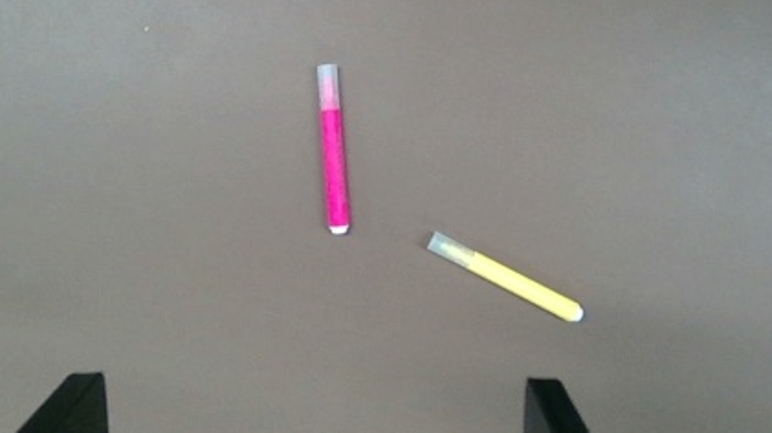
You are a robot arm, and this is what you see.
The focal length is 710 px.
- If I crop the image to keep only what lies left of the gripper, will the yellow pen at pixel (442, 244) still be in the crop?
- no
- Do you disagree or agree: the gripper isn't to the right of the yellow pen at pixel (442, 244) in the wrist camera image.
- agree
